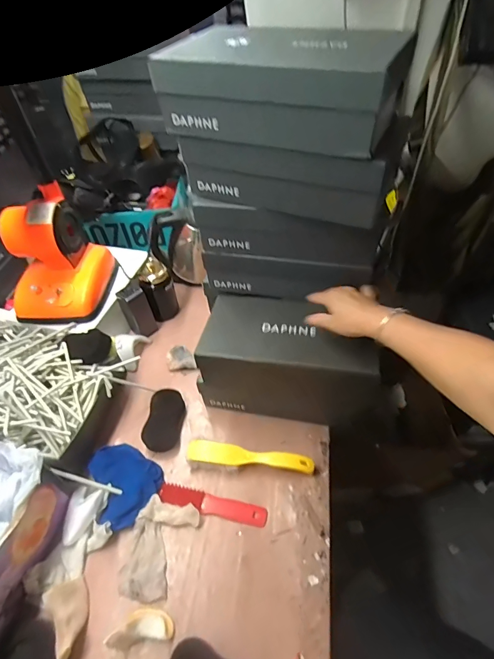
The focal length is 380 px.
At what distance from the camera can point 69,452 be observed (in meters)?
0.704

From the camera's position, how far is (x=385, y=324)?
1.539ft

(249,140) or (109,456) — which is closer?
(249,140)

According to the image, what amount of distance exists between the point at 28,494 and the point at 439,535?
46.52 inches

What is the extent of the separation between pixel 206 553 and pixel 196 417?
0.245 metres

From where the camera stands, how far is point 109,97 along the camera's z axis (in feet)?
3.822

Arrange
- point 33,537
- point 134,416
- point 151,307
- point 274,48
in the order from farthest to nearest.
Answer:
1. point 151,307
2. point 134,416
3. point 33,537
4. point 274,48

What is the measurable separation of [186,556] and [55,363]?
432 mm

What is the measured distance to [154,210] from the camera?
1046mm

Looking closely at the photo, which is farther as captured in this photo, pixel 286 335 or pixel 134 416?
pixel 134 416

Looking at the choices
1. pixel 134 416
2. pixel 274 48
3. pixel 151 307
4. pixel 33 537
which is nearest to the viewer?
pixel 274 48

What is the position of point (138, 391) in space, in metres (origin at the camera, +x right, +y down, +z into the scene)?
(-0.227, 0.130, 0.787)

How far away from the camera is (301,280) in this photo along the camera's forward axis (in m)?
0.667

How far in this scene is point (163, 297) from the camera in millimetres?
917

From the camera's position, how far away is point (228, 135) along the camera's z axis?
514 millimetres

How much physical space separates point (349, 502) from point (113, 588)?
86.1cm

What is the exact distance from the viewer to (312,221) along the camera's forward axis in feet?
1.824

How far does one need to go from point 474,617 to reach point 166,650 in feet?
3.135

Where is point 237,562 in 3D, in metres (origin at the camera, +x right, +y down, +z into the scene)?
(-0.015, 0.369, 0.596)

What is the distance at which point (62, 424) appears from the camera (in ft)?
2.232

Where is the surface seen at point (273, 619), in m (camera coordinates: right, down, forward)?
(0.038, 0.419, 0.545)

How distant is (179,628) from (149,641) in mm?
43
